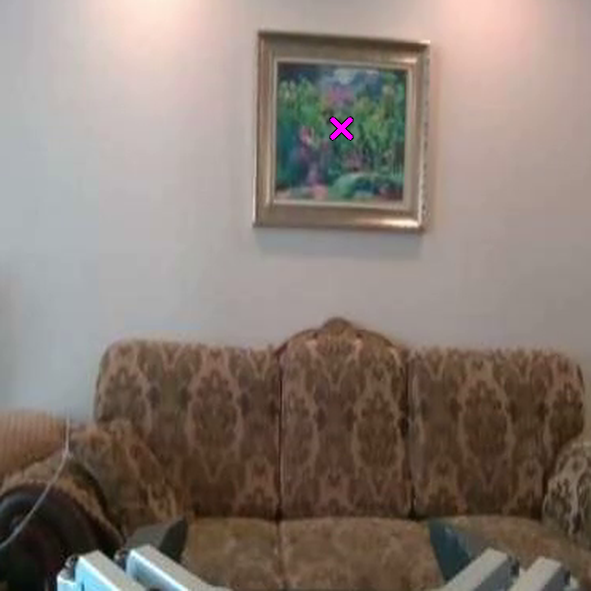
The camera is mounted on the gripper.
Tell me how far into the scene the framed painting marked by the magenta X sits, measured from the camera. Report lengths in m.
approximately 2.35 meters
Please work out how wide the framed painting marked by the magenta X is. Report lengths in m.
approximately 0.77 meters
